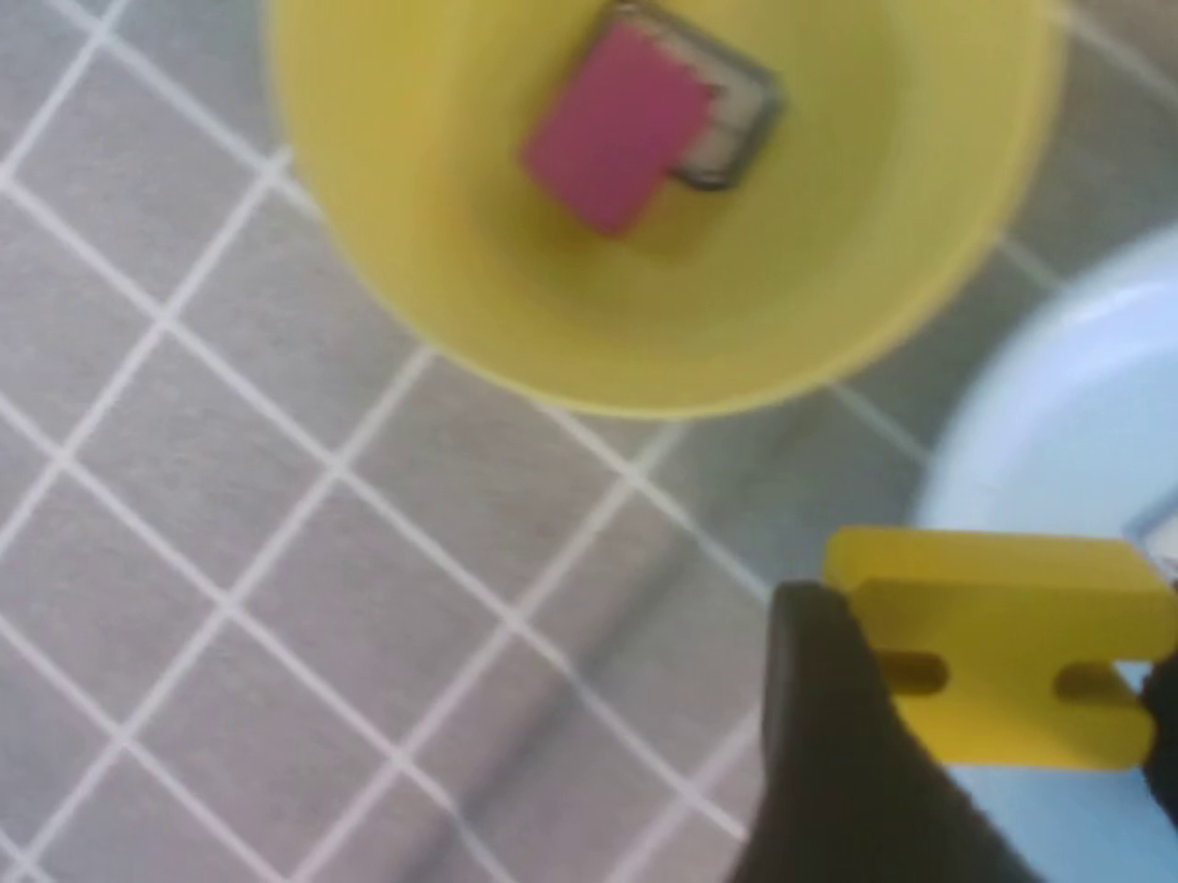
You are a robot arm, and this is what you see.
how wide the pink block is? ~31 millimeters
What depth would a depth sensor at the camera report for the pink block? ~203 millimeters
Estimate depth: the light-blue bowl at (1068, 407). ~199 millimeters
